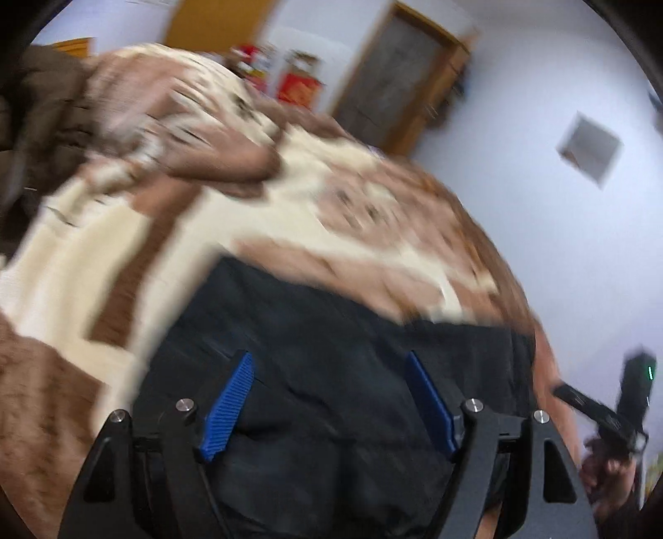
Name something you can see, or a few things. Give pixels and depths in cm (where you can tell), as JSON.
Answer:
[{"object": "wooden door", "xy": [393, 79], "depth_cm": 212.4}, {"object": "plush brown-and-cream blanket", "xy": [103, 257]}, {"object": "black padded garment", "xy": [331, 373]}]

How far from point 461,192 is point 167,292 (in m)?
2.04

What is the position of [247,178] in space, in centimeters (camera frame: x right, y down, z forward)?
(-16.6, -21.8, 47.8)

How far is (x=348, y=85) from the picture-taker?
2.03m

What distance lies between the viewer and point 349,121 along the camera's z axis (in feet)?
8.36

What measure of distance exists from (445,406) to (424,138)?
2881 millimetres

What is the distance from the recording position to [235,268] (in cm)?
33.1

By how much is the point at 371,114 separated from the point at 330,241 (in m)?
2.82

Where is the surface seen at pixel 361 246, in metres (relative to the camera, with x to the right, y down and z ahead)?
(0.067, -0.074, 0.506)

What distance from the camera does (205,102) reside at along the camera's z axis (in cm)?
38.7

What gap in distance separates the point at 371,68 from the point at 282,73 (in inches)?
39.41

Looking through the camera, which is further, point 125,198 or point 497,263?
point 497,263

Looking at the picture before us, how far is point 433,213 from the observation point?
74.1 centimetres

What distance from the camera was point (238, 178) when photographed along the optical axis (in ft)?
1.53

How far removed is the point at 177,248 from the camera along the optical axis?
31.4 cm

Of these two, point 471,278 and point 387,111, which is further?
point 387,111

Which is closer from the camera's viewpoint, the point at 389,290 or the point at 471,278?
the point at 389,290

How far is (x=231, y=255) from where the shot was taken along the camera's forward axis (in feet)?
1.15
